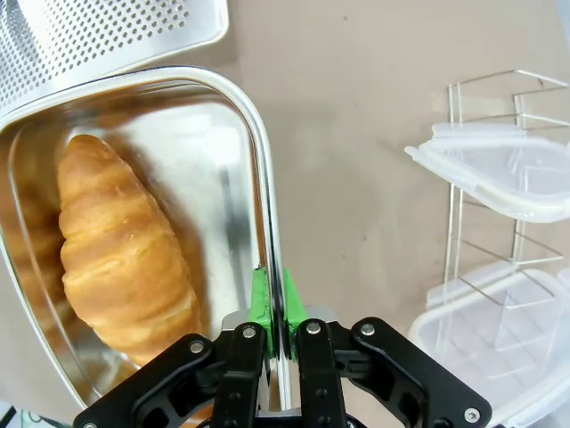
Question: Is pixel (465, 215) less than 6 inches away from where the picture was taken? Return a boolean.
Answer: false

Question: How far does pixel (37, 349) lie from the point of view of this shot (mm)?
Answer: 341 millimetres

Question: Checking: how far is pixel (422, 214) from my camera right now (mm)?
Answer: 292 millimetres

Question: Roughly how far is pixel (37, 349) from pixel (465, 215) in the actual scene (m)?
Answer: 0.579 metres

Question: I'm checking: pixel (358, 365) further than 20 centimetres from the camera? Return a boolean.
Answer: false

